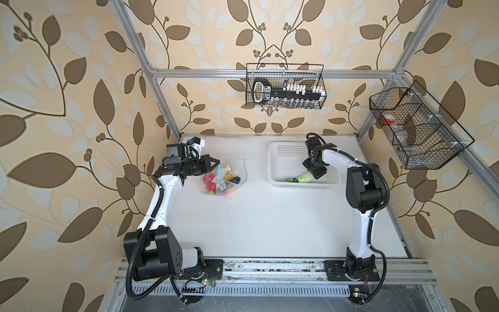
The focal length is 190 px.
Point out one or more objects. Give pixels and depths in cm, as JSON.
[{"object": "red capped clear bottle", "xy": [389, 118], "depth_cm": 81.8}, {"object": "aluminium base rail", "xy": [237, 276], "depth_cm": 73.8}]
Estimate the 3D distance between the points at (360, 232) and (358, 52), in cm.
77.3
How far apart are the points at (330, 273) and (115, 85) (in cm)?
111.0
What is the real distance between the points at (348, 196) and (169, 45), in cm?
95.0
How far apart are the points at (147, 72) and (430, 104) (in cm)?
123.4
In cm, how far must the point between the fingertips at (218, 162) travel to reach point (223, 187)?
11.4
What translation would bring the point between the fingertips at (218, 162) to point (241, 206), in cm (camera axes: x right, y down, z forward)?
8.5, 22.3, 12.1
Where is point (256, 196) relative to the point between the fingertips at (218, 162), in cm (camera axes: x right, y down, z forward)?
16.0, 17.8, 14.9
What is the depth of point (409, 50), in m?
0.83
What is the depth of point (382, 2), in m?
0.74
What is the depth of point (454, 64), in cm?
67.2
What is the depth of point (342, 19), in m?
0.78
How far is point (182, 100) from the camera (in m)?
1.06
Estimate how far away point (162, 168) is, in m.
0.58
